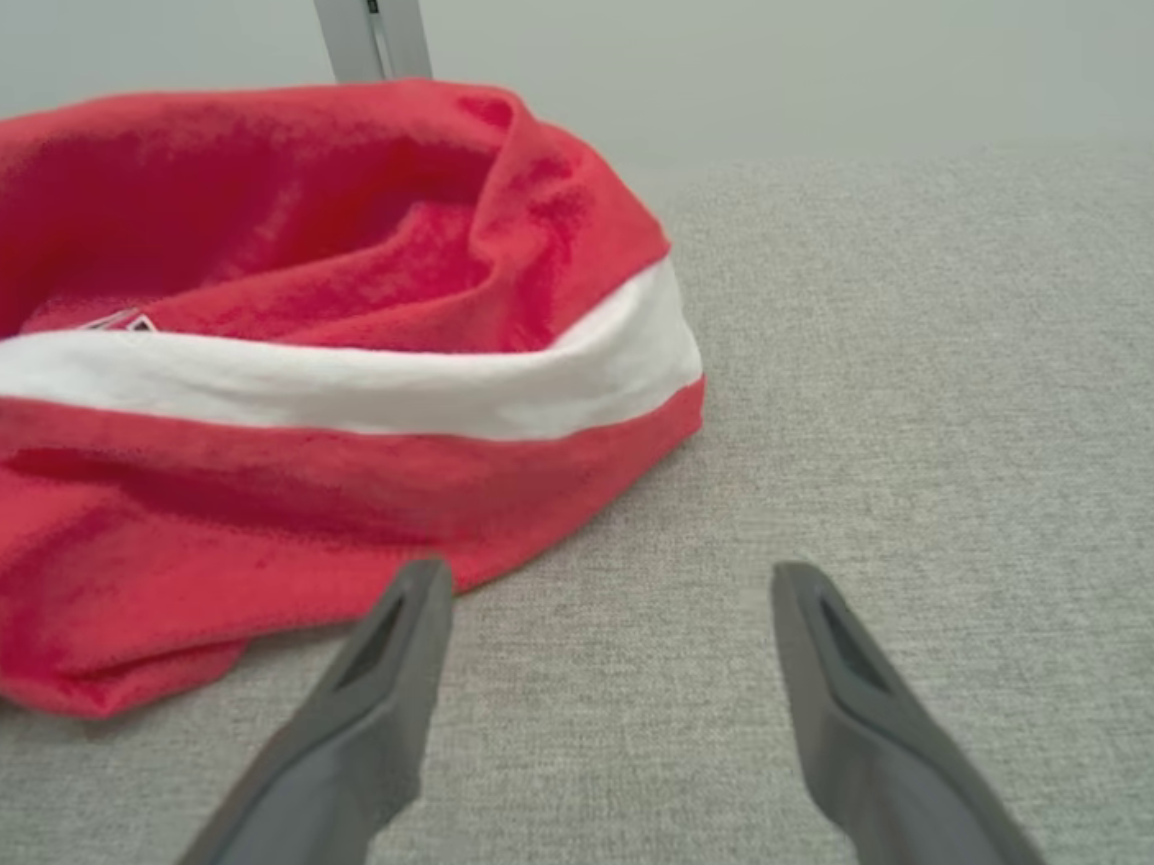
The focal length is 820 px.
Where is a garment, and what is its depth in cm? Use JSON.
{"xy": [250, 337], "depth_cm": 16.4}
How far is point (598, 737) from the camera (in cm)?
16.2
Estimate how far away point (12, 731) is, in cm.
17.3
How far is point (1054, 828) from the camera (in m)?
0.143
